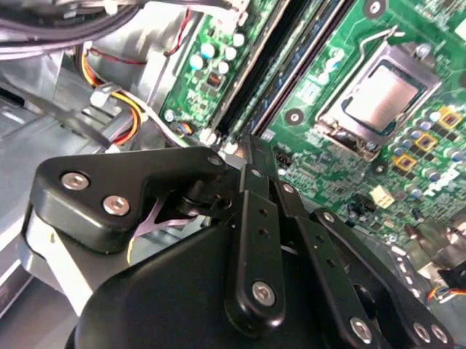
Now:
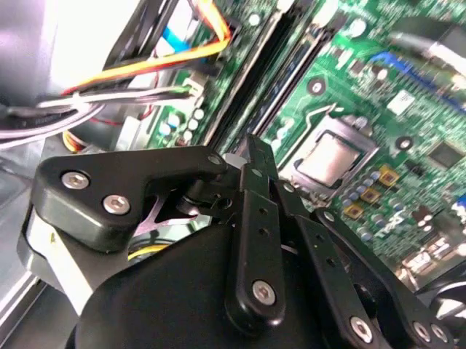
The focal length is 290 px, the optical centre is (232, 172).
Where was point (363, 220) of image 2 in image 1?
[413, 175]
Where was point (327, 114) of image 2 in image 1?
[385, 40]
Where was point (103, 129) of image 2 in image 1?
[123, 68]
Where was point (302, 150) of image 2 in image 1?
[352, 87]
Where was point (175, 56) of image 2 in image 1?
out of view
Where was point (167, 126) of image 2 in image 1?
[200, 57]
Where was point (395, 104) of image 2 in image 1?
[463, 28]
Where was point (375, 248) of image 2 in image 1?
[422, 209]
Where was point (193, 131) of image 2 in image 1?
[229, 64]
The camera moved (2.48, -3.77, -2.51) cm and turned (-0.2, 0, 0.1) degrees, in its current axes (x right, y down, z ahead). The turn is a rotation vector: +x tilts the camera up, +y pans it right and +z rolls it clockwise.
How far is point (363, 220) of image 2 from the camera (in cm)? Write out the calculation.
Same point in image 1: (413, 175)
Lens distortion: small
With the camera's turn undone = (413, 175) rotated by (0.2, 0, -0.1) degrees = (413, 174)
Disparity in x = 413 − 363 = 50 px
Pixels from centre = 413 − 232 = 181 px
Depth = (focal length × move right − pixels from centre × move ahead) / disparity = (290 × 2.48 − 181 × (-2.51)) / 50 = (719.2 − (-454.31)) / 50 = 1173.51 / 50 = 23.5 cm
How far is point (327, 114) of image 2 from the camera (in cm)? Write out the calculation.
Same point in image 1: (385, 40)
Lens distortion: small
With the camera's turn undone = (385, 40) rotated by (0.2, 0, -0.1) degrees = (385, 39)
Disparity in y = 39 − 114 = -75 px
Pixels from centre = 39 − 172 = -133 px
Depth = (focal length × move down − pixels from centre × move ahead) / disparity = (290 × (-3.77) − (-133) × (-2.51)) / (-75) = (-1093.3 − 333.83) / (-75) = -1427.13 / (-75) = 19.0 cm
